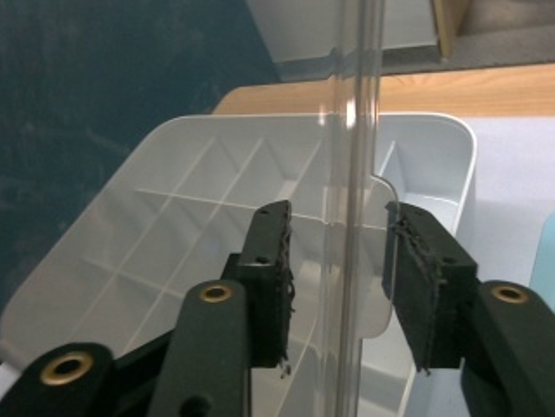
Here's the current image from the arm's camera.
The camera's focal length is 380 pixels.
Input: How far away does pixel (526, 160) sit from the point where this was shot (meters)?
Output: 0.273
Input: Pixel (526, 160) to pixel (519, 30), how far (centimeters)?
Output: 128.8
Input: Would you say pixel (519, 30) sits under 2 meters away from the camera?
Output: yes
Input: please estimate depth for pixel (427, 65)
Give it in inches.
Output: 52.9
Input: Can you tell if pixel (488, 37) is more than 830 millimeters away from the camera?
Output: yes
